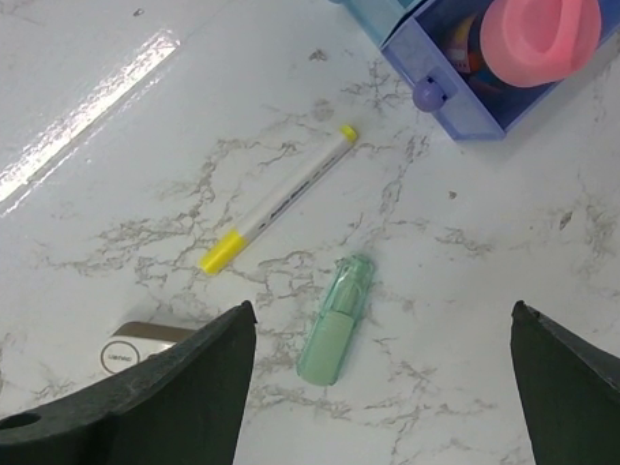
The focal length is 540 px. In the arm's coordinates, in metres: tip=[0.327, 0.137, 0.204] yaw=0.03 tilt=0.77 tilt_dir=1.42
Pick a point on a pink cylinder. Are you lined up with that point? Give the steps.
Pink cylinder: pixel (541, 27)
Spot straight below the gripper: (332, 246)
Offset right in the image ~ 0.072 m
Offset up in the image ~ 0.097 m
Image right, in the arm's axes = (cos(yaw), sin(yaw)) = (cos(0.03), sin(0.03)) = (1.000, 0.030)
Image up, in the arm's axes = (-sin(yaw), cos(yaw)) = (-0.030, 1.000)
Move = offset right * image right + offset up * image up = 0.072 * (1.000, 0.030) + 0.097 * (-0.030, 1.000) = (0.069, 0.099) m
New position = tip + move = (0.327, 0.137) + (0.069, 0.099) = (0.396, 0.236) m
Distance to move = sqrt(0.069**2 + 0.099**2) = 0.121 m
Lined up (within 0.02 m)? 0.121 >= 0.02, so no
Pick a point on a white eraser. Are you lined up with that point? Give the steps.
White eraser: pixel (132, 348)
Spot straight below the gripper: (332, 246)
Offset right in the image ~ -0.115 m
Offset up in the image ~ -0.053 m
Image right, in the arm's axes = (cos(yaw), sin(yaw)) = (cos(0.03), sin(0.03)) = (1.000, 0.030)
Image up, in the arm's axes = (-sin(yaw), cos(yaw)) = (-0.030, 1.000)
Move = offset right * image right + offset up * image up = -0.115 * (1.000, 0.030) + (-0.053) * (-0.030, 1.000) = (-0.113, -0.056) m
New position = tip + move = (0.327, 0.137) + (-0.113, -0.056) = (0.214, 0.081) m
Distance to move = sqrt((-0.113)**2 + (-0.056)**2) = 0.126 m
Lined up (within 0.02 m)? 0.126 >= 0.02, so no
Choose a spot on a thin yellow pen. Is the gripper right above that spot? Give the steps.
Thin yellow pen: pixel (280, 197)
Spot straight below the gripper: (332, 246)
Offset right in the image ~ -0.031 m
Offset up in the image ~ 0.031 m
Image right, in the arm's axes = (cos(yaw), sin(yaw)) = (cos(0.03), sin(0.03)) = (1.000, 0.030)
Image up, in the arm's axes = (-sin(yaw), cos(yaw)) = (-0.030, 1.000)
Move = offset right * image right + offset up * image up = -0.031 * (1.000, 0.030) + 0.031 * (-0.030, 1.000) = (-0.032, 0.030) m
New position = tip + move = (0.327, 0.137) + (-0.032, 0.030) = (0.295, 0.167) m
Distance to move = sqrt((-0.032)**2 + 0.030**2) = 0.044 m
Lined up (within 0.02 m)? 0.044 >= 0.02, so no
